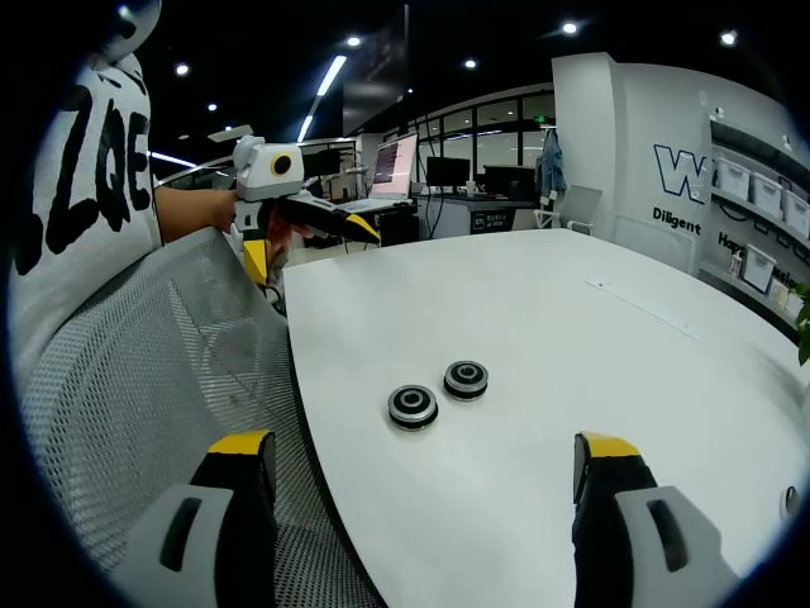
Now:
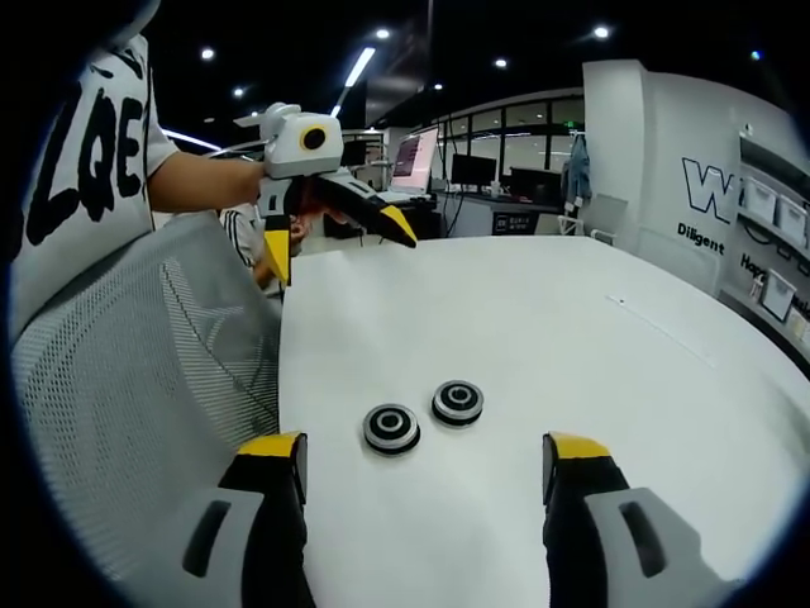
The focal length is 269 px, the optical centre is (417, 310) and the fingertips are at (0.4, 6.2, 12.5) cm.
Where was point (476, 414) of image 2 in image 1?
[483, 387]
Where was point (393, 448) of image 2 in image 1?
[416, 421]
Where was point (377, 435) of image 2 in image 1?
[401, 411]
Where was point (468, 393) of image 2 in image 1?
[475, 370]
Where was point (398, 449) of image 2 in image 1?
[420, 422]
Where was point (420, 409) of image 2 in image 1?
[434, 386]
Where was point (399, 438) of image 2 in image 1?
[420, 413]
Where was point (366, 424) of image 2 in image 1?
[390, 403]
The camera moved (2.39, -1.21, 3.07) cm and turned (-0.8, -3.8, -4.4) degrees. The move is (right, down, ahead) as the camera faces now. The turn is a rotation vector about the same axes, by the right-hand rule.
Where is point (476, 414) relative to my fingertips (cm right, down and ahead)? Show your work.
Same point in image 1: (483, 387)
Lens distortion: too large to triangulate
Depth by eye ≈ 20.7 cm
Right of the camera ≈ 4.9 cm
Down from the camera ≈ 8.6 cm
From the fingertips = (right, down, depth) - fingertips = (4.9, 8.6, 20.7) - (0.4, 6.2, 12.5) = (4.5, 2.4, 8.2) cm
Between the fingers? no
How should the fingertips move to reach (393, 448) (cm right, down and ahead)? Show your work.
Same point in image 1: (416, 421)
Lens distortion: too large to triangulate
Depth by eye ≈ 17.7 cm
Right of the camera ≈ -1.8 cm
Down from the camera ≈ 10.0 cm
From the fingertips = (right, down, depth) - fingertips = (-1.8, 10.0, 17.7) - (0.4, 6.2, 12.5) = (-2.2, 3.8, 5.2) cm
Between the fingers? no
